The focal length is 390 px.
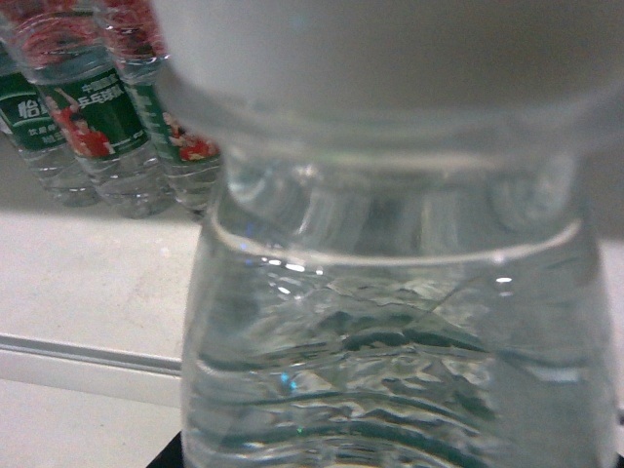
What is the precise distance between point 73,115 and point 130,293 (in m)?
0.124

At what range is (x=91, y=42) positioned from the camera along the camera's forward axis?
225 mm

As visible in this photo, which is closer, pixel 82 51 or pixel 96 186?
pixel 82 51

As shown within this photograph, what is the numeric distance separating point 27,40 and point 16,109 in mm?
68

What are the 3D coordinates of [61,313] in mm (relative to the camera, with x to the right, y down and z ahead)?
(-178, 47, 267)

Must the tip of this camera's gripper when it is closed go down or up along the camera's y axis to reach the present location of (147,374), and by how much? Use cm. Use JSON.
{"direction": "down", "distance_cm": 5.6}

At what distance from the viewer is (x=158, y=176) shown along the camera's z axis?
0.297 m

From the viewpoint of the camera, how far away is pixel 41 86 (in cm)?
24.0

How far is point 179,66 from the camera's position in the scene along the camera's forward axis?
0.249 m

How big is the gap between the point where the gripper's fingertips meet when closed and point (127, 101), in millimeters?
235

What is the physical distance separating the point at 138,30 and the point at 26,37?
7.2 centimetres

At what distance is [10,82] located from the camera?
0.256 metres

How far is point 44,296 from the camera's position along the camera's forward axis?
0.279 m

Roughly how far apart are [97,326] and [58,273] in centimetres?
6.9

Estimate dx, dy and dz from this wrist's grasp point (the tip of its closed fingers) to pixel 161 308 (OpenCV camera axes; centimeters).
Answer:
(-11.6, 1.9, 16.0)

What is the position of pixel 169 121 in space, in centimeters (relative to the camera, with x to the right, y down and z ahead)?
(-9.3, -7.7, 23.9)

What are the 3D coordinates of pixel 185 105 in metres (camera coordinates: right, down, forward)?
(-0.087, -0.091, 0.251)

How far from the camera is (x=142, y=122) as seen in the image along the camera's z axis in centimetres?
25.0

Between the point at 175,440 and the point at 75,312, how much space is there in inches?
8.95

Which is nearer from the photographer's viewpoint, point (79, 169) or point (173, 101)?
point (173, 101)

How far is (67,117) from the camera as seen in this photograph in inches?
9.85

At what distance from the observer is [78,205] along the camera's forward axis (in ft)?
1.115

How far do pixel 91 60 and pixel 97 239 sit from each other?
0.144m
